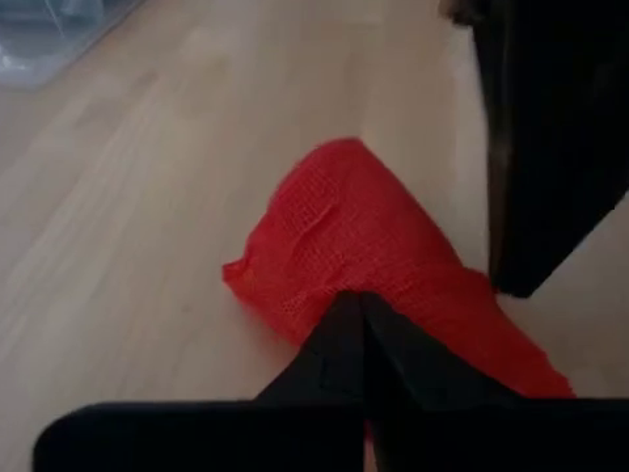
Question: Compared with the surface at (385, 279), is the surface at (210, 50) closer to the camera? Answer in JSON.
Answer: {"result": false}

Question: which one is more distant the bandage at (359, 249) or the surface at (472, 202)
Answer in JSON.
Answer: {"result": "surface at (472, 202)"}

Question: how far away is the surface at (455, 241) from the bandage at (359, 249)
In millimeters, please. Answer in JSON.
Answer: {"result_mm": 59}

